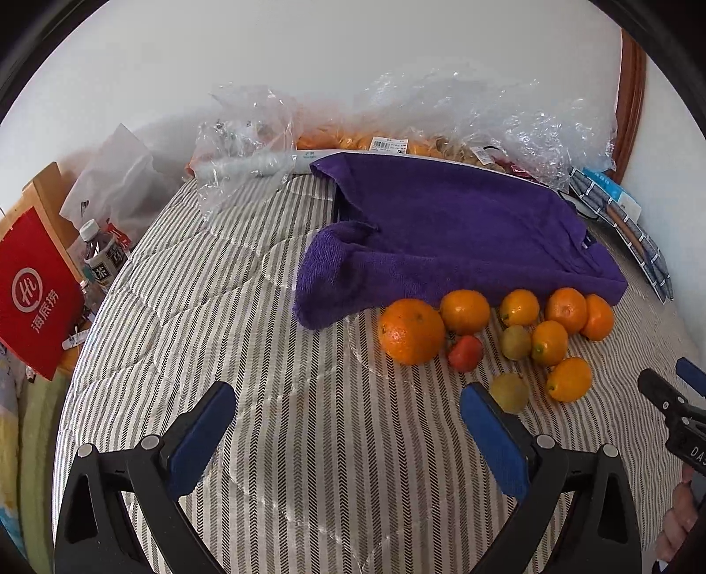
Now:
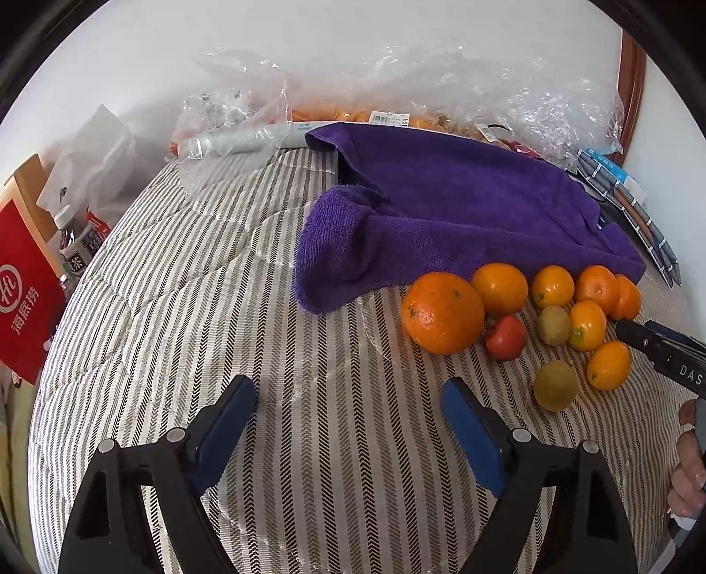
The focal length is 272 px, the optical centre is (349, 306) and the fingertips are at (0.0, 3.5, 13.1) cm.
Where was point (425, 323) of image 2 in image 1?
[393, 340]
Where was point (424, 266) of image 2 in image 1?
[402, 292]
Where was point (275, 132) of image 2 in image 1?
[282, 161]
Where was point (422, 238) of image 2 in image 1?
[398, 270]
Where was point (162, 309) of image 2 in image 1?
[187, 321]
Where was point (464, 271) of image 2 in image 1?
[435, 296]
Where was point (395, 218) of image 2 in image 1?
[376, 253]
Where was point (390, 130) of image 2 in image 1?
[386, 161]
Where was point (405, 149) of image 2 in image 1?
[399, 178]
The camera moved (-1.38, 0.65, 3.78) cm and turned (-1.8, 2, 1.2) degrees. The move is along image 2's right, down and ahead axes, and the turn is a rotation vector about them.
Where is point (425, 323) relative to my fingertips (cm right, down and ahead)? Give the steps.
Match in image 1: (393, 340)
Lens distortion: small
Corrected for the turn = (393, 340) rotated by (1.8, -2, -1.2) degrees = (384, 330)
Parallax in x = 384 - 425 = -41 px
Pixels from centre = 384 - 349 = 35 px
Depth = (focal length * move right - pixels from centre * move ahead) / parallax = (272 * (-1.38) - 35 * 3.78) / (-41) = (-375.36 - 132.3) / (-41) = -507.66 / (-41) = 12.4 cm
Right of the camera = (x - centre x) * depth / focal length = (425 - 349) * 12.4 / 272 = 3.5 cm
Down from the camera = (y - centre y) * depth / focal length = (323 - 306) * 12.4 / 272 = 0.8 cm
From the fingertips = (right, down, depth) - fingertips = (3.5, 0.8, 12.4) - (0.0, 3.5, 13.1) = (3.5, -2.7, -0.7) cm
If I closed now, would that point be between the fingertips? no
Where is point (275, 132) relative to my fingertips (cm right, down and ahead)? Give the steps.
Match in image 1: (282, 161)
Lens distortion: too large to triangulate
Depth ≈ 24.3 cm
Right of the camera ≈ -8.0 cm
Down from the camera ≈ -18.9 cm
From the fingertips = (right, down, depth) - fingertips = (-8.0, -18.9, 24.3) - (0.0, 3.5, 13.1) = (-8.0, -22.4, 11.2) cm
If I closed now, would that point be between the fingertips? no
